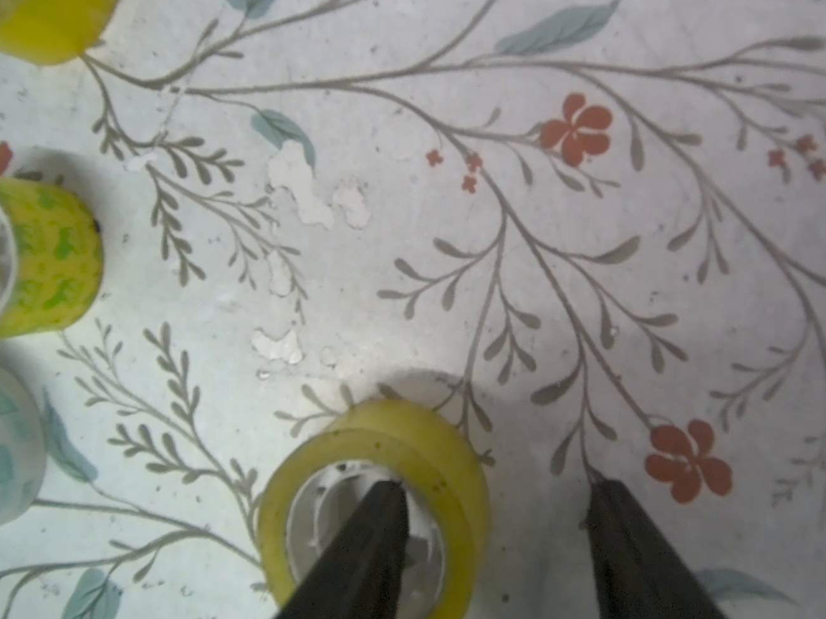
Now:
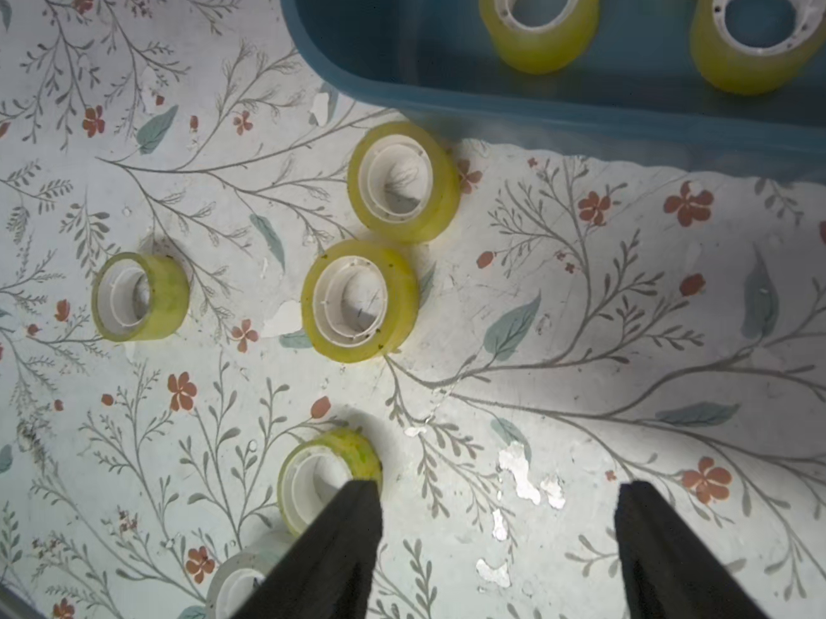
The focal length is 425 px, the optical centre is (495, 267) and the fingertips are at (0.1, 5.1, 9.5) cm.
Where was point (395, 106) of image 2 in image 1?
out of view
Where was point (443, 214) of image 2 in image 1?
out of view
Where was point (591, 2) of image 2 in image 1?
out of view
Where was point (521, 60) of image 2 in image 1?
out of view
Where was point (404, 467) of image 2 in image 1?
[132, 221]
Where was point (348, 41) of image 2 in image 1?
out of view
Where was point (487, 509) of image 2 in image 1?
[258, 253]
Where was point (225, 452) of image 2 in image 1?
out of view
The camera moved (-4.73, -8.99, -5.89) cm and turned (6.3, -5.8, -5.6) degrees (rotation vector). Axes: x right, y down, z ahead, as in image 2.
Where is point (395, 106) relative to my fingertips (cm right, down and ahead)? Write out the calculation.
Same point in image 1: out of view, so can't triangulate
Estimated depth ≈ 12.8 cm
Right of the camera ≈ -3.0 cm
Down from the camera ≈ -4.5 cm
Offset = (right, down, depth) - fingertips = (-3.0, -4.5, 12.8) - (0.1, 5.1, 9.5) = (-3.1, -9.6, 3.3) cm
Is that point where the fingertips would close? no
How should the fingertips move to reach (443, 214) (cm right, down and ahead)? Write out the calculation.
Same point in image 1: out of view, so can't triangulate
Estimated depth ≈ 18.3 cm
Right of the camera ≈ -2.2 cm
Down from the camera ≈ -2.1 cm
Offset = (right, down, depth) - fingertips = (-2.2, -2.1, 18.3) - (0.1, 5.1, 9.5) = (-2.3, -7.2, 8.8) cm
Is that point where the fingertips would close? no
